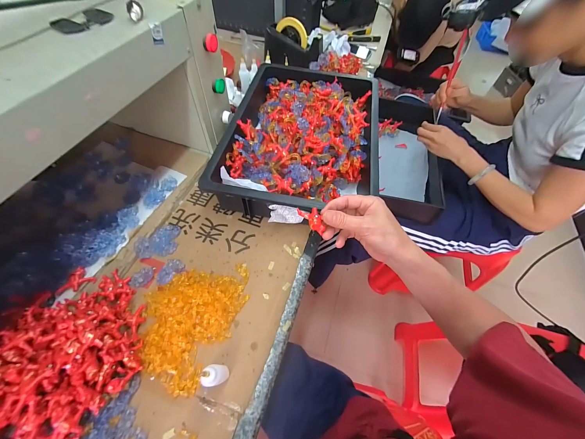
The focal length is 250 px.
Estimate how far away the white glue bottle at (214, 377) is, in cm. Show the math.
Edge pixels: (200, 375), (229, 375)
Physical size ≈ 3.7 cm
Size in pixels = 229 - 200 = 29 px
Depth = focal length × physical size / size in pixels = 250 × 3.7 / 29 = 31.9 cm
